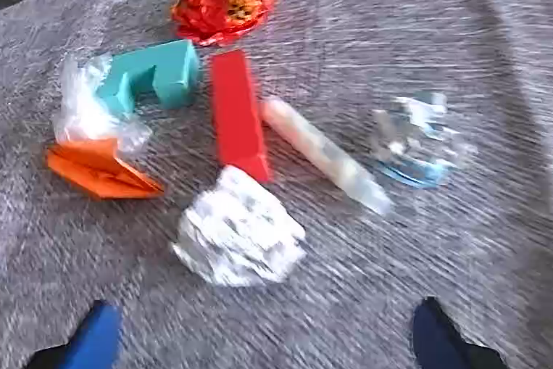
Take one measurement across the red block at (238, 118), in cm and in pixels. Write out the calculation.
Physical span ≈ 2.3 cm
Edges: (213, 123), (261, 114)
Apparent span = √((261 - 213)² + (123 - 114)²) = 49 px
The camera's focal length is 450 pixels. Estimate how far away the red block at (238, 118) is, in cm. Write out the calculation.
Depth = focal length × physical span / apparent span = 450 × 2.3 / 49 = 21.1 cm
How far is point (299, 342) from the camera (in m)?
0.168
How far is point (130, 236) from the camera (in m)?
0.212
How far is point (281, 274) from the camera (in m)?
0.184
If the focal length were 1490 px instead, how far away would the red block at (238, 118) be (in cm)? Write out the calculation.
Depth = focal length × physical span / apparent span = 1490 × 2.3 / 49 = 69.9 cm
